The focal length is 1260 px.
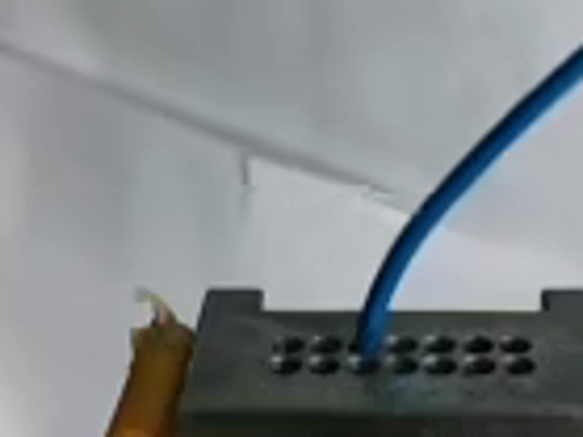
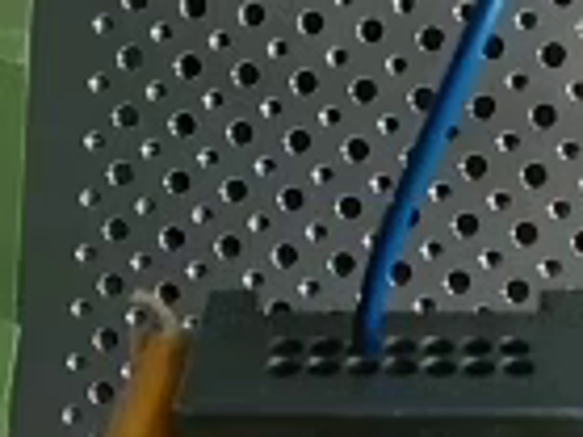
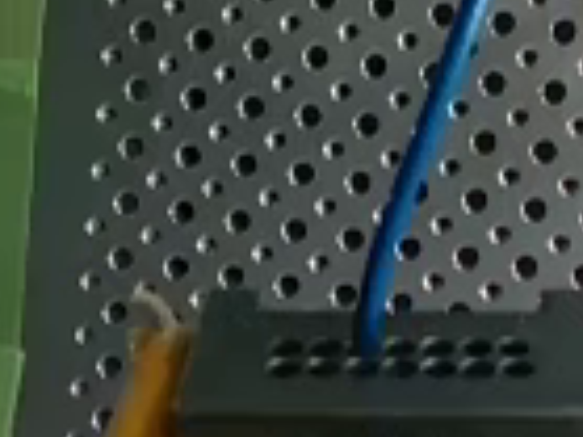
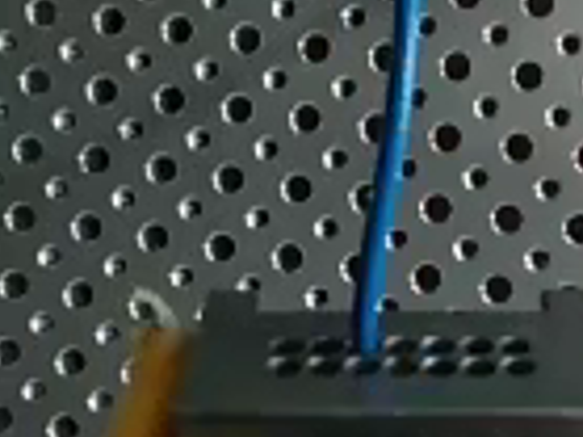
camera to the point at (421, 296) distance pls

Roughly 35.4 centimetres from the viewpoint.

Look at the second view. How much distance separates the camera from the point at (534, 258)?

That's 41.8 centimetres.

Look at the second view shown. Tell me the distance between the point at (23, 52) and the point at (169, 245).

My estimate is 8.2 centimetres.

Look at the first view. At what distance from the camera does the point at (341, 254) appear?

Estimated at 50.2 centimetres.

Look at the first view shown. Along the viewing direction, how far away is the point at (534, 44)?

The camera is 42.7 centimetres from the point at (534, 44).

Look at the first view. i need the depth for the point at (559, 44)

The point at (559, 44) sits about 42.2 centimetres away.

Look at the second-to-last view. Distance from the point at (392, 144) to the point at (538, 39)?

Around 6.0 centimetres.

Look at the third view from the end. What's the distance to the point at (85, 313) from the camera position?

Estimated at 45.5 centimetres.

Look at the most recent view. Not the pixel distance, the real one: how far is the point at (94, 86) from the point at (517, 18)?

My estimate is 12.3 centimetres.

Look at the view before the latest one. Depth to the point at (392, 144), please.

Depth: 42.3 centimetres.

